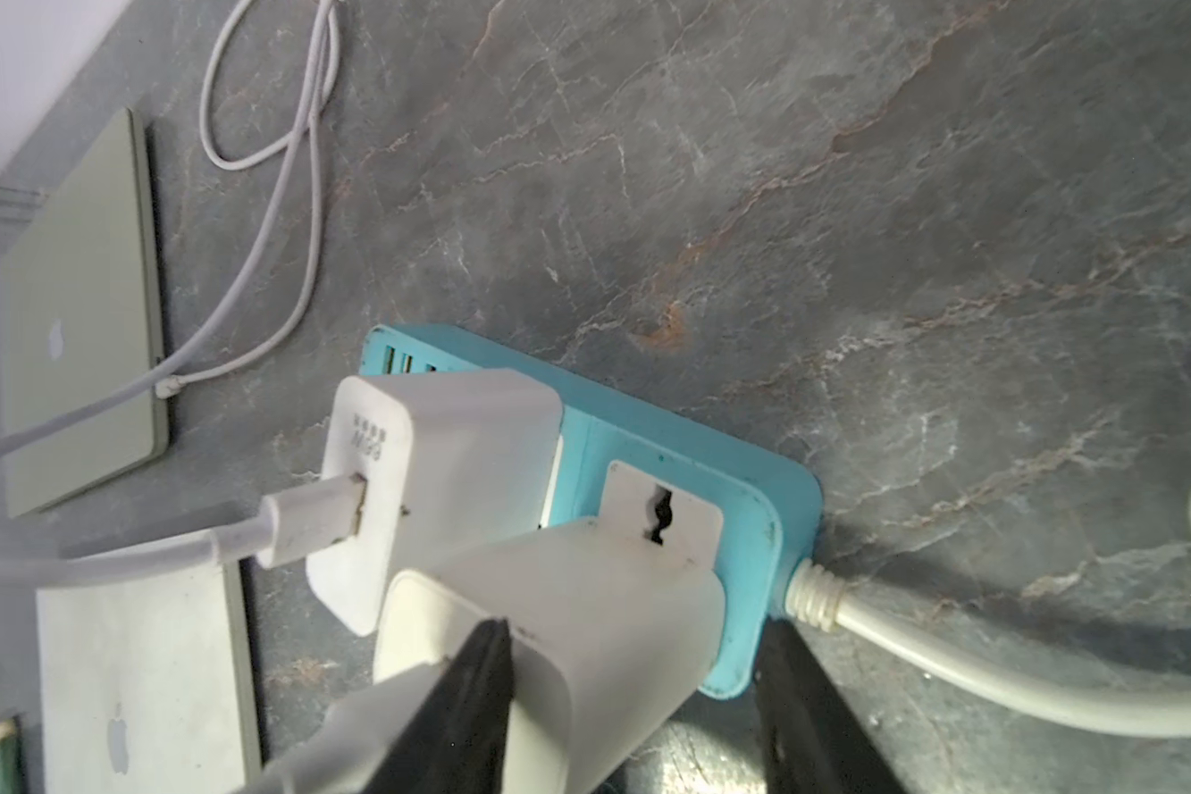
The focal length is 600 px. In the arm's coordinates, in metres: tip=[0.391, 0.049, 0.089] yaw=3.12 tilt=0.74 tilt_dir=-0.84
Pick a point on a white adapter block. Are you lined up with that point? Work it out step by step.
White adapter block: pixel (616, 613)
Where the gripper would land if lowered vertically: (742, 572)
Offset right in the image ~ -0.009 m
Offset up in the image ~ 0.002 m
Image right, in the arm's axes = (cos(yaw), sin(yaw)) = (cos(3.12), sin(3.12)) = (-1.000, 0.022)
Image up, in the arm's axes = (-sin(yaw), cos(yaw)) = (-0.022, -1.000)
Move = offset right * image right + offset up * image up = -0.009 * (-1.000, 0.022) + 0.002 * (-0.022, -1.000) = (0.009, -0.002) m
New position = tip + move = (0.391, 0.049) + (0.009, -0.002) = (0.400, 0.047) m
Distance to move = sqrt(0.009**2 + (-0.002)**2) = 0.009 m
Lined up (within 0.02 m)? 0.009 < 0.02, so yes
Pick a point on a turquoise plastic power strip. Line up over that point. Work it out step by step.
Turquoise plastic power strip: pixel (752, 482)
Where the gripper would land if lowered vertically: (742, 572)
Offset right in the image ~ 0.001 m
Offset up in the image ~ 0.017 m
Image right, in the arm's axes = (cos(yaw), sin(yaw)) = (cos(3.12), sin(3.12)) = (-1.000, 0.022)
Image up, in the arm's axes = (-sin(yaw), cos(yaw)) = (-0.022, -1.000)
Move = offset right * image right + offset up * image up = 0.001 * (-1.000, 0.022) + 0.017 * (-0.022, -1.000) = (-0.001, -0.017) m
New position = tip + move = (0.391, 0.049) + (-0.001, -0.017) = (0.390, 0.032) m
Distance to move = sqrt((-0.001)**2 + (-0.017)**2) = 0.017 m
Lined up before the move (within 0.02 m)? 0.017 < 0.02, so yes
